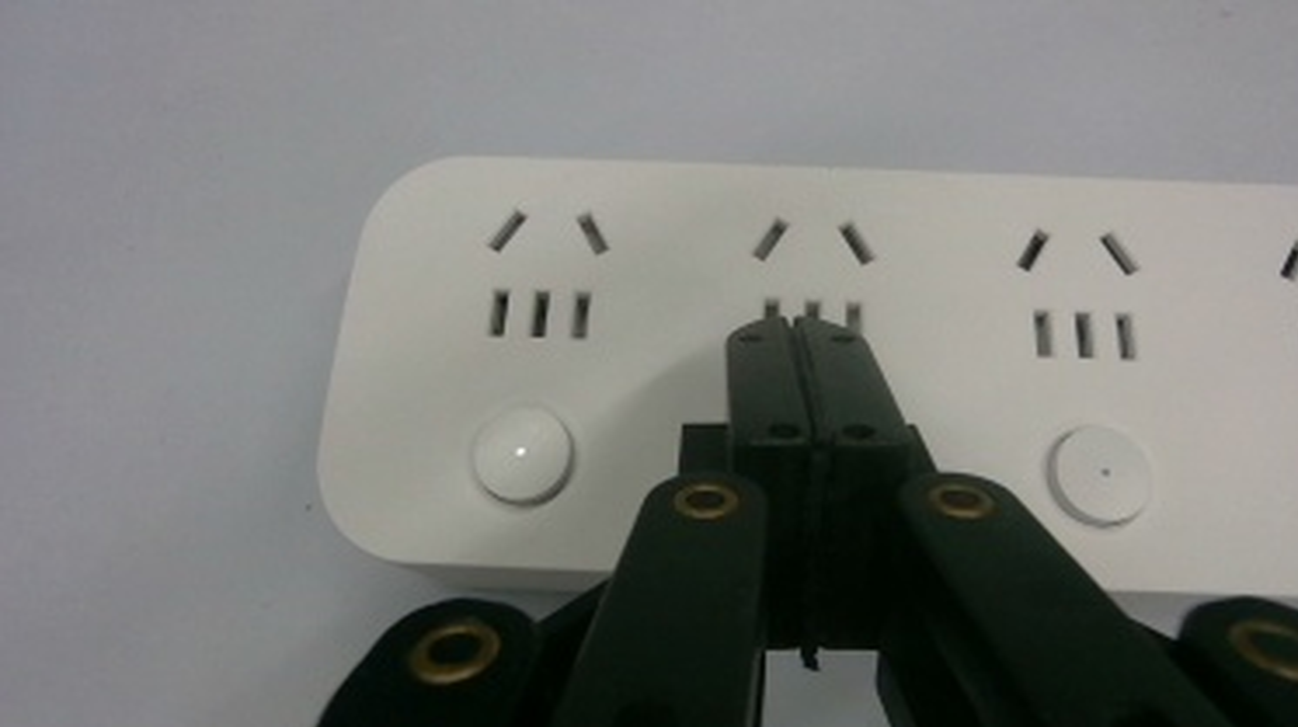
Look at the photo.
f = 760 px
The real-world distance between the white power strip near (1174, 353) and the round switch button near (523, 443) is approximately 10.0cm.
For the round switch button near (523, 443), the width is 1.4cm.
